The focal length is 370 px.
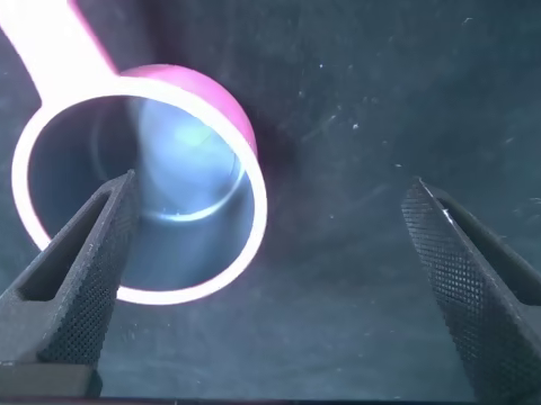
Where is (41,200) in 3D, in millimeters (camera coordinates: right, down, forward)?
(-84, -1, 128)

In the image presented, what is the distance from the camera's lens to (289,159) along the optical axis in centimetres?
17.6

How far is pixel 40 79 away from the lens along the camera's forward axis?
0.334 ft

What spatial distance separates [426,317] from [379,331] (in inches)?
1.18

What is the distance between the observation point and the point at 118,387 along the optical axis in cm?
26.2

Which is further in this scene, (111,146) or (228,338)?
(228,338)

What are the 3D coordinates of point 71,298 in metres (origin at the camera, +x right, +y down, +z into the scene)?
(-0.043, 0.021, 0.077)

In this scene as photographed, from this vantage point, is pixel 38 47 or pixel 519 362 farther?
pixel 38 47

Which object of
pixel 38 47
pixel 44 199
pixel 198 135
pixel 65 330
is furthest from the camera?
pixel 198 135

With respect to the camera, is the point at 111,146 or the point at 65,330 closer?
the point at 65,330

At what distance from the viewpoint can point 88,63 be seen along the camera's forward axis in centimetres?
10.2

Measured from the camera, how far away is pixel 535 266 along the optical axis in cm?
21.6

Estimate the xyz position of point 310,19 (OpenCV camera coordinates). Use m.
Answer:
(0.016, -0.073, 0.147)

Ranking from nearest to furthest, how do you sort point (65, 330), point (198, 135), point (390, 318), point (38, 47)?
point (65, 330)
point (38, 47)
point (198, 135)
point (390, 318)

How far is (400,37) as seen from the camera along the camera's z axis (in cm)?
15.2

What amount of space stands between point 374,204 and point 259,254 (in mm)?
67

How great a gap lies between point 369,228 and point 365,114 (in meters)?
0.06

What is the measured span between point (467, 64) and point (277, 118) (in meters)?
0.08

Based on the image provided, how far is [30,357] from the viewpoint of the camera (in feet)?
0.21

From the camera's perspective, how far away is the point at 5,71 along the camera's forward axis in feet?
0.49

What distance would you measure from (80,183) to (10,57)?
6.0cm

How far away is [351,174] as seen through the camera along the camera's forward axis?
182 millimetres

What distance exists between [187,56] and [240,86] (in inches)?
0.99
